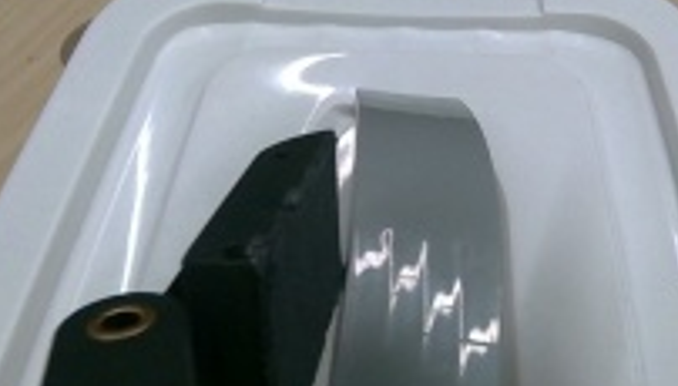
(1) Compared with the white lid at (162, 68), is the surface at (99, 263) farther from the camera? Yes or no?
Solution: no
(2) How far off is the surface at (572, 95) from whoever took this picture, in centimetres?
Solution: approx. 18.3 cm
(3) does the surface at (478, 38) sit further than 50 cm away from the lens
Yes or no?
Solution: no
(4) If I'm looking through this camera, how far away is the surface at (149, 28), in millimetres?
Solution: approx. 202 mm
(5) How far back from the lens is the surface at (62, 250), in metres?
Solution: approx. 0.168 m
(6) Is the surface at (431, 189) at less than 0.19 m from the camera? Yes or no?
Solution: yes
